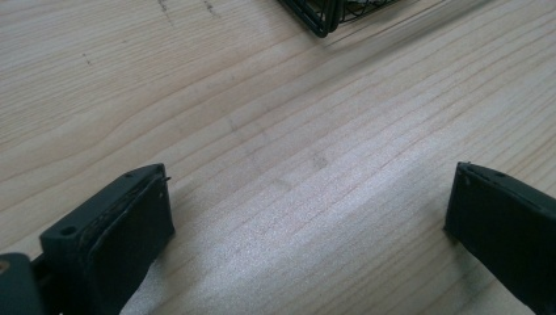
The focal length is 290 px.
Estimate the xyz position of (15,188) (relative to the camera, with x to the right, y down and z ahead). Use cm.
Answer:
(-9.8, 1.1, 10.5)

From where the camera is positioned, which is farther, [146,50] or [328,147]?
[146,50]

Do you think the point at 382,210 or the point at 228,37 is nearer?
the point at 382,210

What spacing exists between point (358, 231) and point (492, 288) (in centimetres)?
4.4

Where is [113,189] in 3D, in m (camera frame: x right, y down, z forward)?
(-0.040, 0.008, 0.068)

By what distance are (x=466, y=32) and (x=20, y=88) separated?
210 millimetres

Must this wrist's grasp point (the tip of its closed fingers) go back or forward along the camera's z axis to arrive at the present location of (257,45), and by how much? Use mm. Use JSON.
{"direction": "forward", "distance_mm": 22}

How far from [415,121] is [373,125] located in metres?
0.02

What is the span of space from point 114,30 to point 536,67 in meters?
0.20

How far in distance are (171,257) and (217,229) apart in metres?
0.02

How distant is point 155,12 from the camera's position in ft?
0.48

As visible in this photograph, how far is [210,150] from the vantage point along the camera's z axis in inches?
4.38

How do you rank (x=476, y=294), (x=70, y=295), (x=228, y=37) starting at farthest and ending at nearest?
(x=228, y=37) > (x=476, y=294) > (x=70, y=295)

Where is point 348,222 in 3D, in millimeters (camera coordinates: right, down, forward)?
(24, 22, 99)

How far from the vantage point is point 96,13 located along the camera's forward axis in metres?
0.15

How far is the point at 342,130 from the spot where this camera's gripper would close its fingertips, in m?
0.03

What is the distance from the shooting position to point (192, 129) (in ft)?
0.38

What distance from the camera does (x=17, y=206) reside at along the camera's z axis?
10.2 cm

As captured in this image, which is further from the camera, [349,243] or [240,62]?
[240,62]

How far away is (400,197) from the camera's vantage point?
0.10 m

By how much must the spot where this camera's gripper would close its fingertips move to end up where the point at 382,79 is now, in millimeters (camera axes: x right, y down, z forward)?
(37, -42, 13)

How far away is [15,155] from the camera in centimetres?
11.1

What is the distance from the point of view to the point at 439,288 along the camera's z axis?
90 mm

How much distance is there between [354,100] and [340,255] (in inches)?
2.53

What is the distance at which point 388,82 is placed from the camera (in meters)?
0.13

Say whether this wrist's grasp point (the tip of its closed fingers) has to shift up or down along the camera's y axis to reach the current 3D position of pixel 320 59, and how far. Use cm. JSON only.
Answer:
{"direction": "up", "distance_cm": 5.3}

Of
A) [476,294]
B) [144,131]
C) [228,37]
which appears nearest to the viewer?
[476,294]
